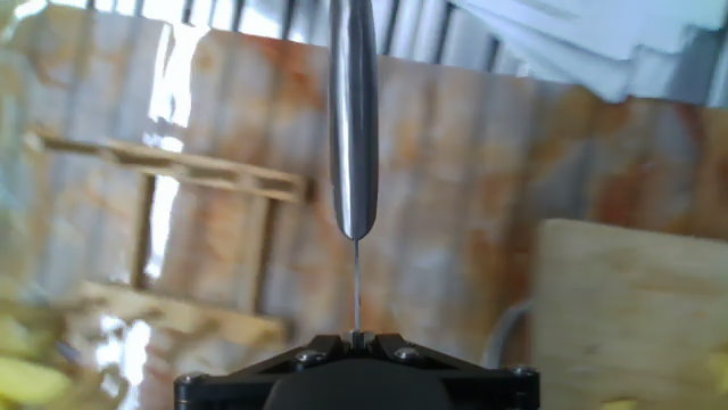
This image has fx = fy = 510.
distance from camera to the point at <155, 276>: 0.412m
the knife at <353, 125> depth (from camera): 0.155m
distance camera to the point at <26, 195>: 0.421m
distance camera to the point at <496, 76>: 0.388m
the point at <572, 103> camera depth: 0.384m
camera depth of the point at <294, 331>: 0.404m
